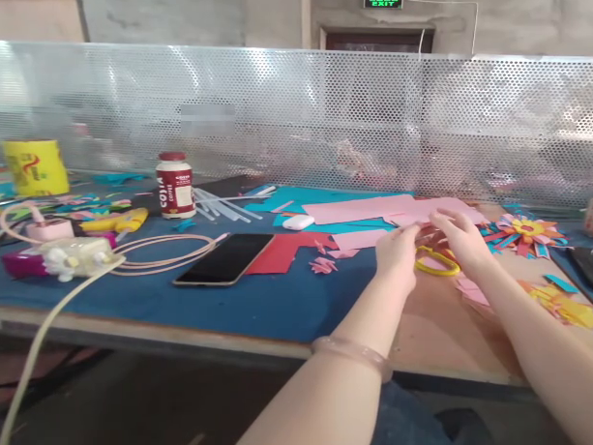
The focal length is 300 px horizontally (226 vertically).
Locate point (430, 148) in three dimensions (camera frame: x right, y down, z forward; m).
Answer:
(0.342, -0.250, 0.721)

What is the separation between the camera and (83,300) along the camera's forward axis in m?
0.47

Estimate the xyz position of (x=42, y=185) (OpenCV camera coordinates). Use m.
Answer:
(-0.579, -0.135, 0.929)

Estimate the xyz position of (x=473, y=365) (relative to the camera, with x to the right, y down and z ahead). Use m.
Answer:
(0.162, 0.175, 0.286)

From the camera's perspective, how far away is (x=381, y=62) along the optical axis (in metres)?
0.66

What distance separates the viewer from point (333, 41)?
2.36 meters

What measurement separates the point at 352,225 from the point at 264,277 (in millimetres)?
229

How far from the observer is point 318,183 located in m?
0.93

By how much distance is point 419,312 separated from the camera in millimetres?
359

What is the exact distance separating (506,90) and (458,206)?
402 mm

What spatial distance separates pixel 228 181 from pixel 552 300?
89.3cm

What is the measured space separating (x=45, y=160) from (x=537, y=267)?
109.7 cm

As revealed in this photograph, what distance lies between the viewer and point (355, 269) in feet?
1.52

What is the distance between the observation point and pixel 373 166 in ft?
2.71

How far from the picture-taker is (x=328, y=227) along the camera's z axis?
618mm

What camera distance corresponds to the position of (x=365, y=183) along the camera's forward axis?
2.851ft

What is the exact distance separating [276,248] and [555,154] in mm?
716
